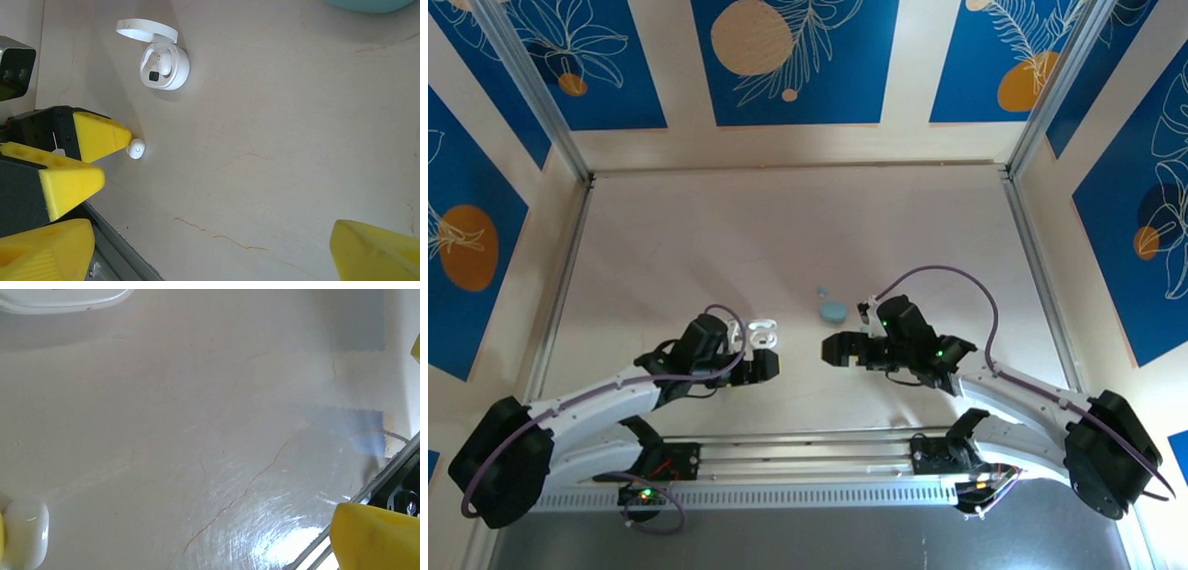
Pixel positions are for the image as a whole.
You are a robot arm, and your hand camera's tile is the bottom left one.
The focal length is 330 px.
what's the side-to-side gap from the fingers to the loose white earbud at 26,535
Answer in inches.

1.8 inches left

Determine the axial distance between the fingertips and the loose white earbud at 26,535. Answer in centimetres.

0.7 centimetres

